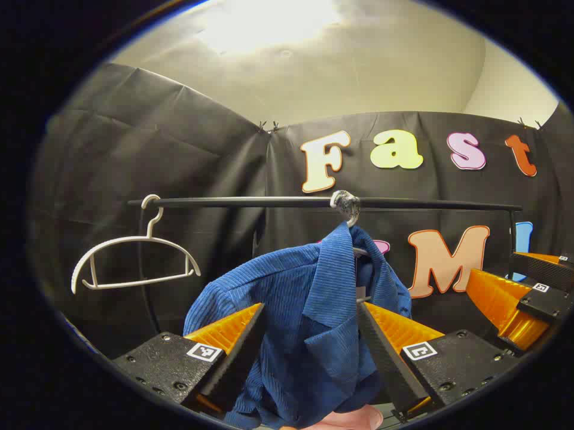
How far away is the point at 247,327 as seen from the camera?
106mm

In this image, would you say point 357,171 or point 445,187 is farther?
point 357,171

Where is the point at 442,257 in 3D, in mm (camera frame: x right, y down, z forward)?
(532, 172, 484)

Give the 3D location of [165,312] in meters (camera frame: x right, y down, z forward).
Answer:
(-0.453, 0.387, 0.501)

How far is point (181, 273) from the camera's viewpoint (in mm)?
613

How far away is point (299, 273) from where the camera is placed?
18.4 centimetres

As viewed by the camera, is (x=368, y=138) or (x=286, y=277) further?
(x=368, y=138)

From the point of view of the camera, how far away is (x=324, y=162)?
836 mm

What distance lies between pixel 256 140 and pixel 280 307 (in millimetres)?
1034

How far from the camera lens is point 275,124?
1084 mm

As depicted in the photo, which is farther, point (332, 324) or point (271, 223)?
point (271, 223)

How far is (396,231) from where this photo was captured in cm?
60.9

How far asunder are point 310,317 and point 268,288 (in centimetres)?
5.5

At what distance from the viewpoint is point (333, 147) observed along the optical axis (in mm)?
823

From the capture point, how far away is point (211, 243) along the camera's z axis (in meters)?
0.76

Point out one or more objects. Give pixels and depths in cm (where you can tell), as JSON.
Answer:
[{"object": "blue shirt", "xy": [300, 322], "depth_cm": 16.8}, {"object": "rail", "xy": [265, 203], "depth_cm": 27.2}, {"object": "empty white hanger", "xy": [133, 262]}]

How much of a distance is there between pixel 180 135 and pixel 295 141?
603 mm

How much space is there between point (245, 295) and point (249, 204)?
15.9 centimetres
